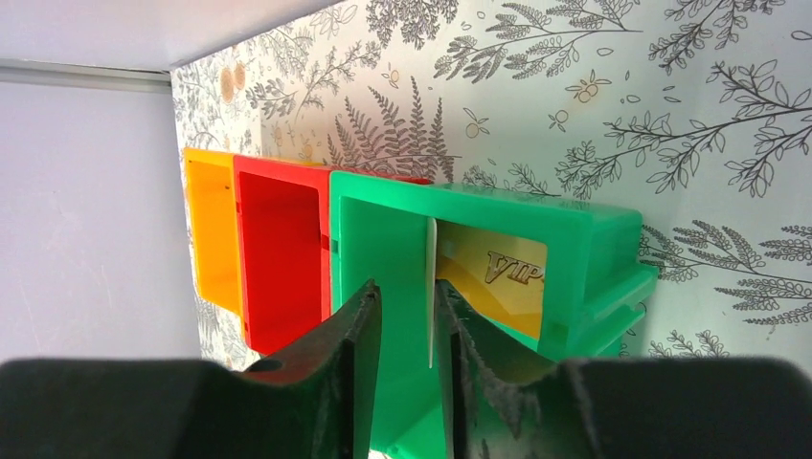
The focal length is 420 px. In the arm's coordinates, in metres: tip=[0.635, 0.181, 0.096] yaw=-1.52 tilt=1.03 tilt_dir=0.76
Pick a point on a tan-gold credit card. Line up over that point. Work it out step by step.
Tan-gold credit card: pixel (491, 263)
Spot straight below the gripper: (498, 260)
Offset right in the image ≈ -0.003 m
Offset up in the image ≈ -0.002 m
Image right, in the arm's axes = (cos(yaw), sin(yaw)) = (cos(-1.52), sin(-1.52)) = (0.051, -0.999)
Image up, in the arm's axes = (-sin(yaw), cos(yaw)) = (0.999, 0.051)
Move = offset right · image right + offset up · image up = -0.003 · (0.051, -0.999) + (-0.002) · (0.999, 0.051) = (-0.002, 0.003) m
New position = tip + move = (0.635, 0.181) + (-0.002, 0.003) = (0.633, 0.184) m
Length of the move = √((-0.002)² + 0.003²) = 0.004 m
Already lined up (within 0.02 m)? 0.004 < 0.02, so yes
